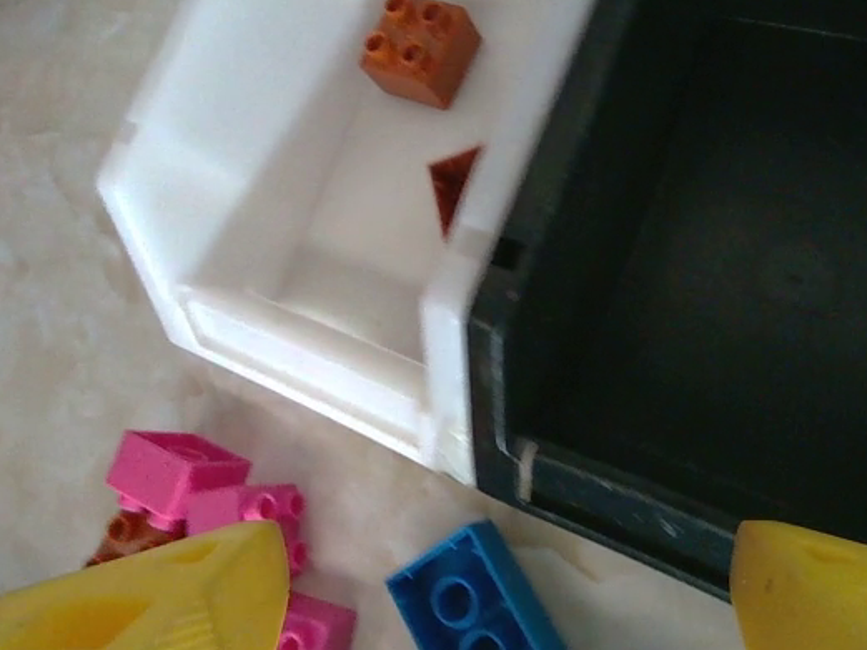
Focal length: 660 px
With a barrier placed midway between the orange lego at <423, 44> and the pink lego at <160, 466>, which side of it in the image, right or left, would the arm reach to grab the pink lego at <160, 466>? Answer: left
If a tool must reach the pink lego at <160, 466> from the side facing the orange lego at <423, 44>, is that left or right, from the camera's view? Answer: right
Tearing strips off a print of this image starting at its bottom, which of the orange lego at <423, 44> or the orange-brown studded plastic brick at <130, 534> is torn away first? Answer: the orange-brown studded plastic brick
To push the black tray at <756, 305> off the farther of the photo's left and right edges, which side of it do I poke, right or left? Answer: right
